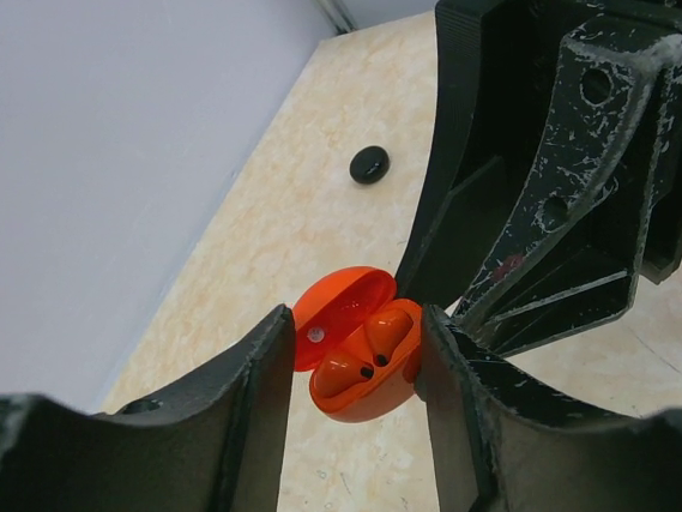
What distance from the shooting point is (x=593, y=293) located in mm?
155

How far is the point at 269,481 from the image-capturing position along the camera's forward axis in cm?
10.8

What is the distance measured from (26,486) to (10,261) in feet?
2.067

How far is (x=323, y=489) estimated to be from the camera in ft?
1.241

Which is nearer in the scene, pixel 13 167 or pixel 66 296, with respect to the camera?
pixel 13 167

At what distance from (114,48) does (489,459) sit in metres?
0.679

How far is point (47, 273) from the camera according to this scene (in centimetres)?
58.2

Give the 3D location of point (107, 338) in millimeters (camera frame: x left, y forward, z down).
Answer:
(319, 645, 113)

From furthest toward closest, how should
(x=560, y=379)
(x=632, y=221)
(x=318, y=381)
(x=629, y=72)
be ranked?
(x=560, y=379) > (x=318, y=381) > (x=632, y=221) > (x=629, y=72)

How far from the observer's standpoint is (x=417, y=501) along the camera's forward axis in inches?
13.00

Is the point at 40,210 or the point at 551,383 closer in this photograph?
the point at 551,383

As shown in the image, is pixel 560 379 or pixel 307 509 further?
pixel 307 509

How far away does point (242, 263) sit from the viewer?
0.611 meters

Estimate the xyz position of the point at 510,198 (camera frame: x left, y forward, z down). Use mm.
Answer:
(-60, 165, -21)

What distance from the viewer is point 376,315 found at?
0.158 meters

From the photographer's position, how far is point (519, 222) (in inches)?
5.01

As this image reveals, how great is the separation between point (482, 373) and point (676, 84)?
74 mm

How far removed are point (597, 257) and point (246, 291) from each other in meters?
0.475

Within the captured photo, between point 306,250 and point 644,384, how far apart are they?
14.25 inches

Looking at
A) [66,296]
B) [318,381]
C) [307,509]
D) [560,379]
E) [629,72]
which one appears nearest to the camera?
[629,72]

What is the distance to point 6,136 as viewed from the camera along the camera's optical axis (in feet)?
1.745

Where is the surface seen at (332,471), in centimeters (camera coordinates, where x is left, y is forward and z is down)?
(0.7, 38.1, 17.7)

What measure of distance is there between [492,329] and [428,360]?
34 mm
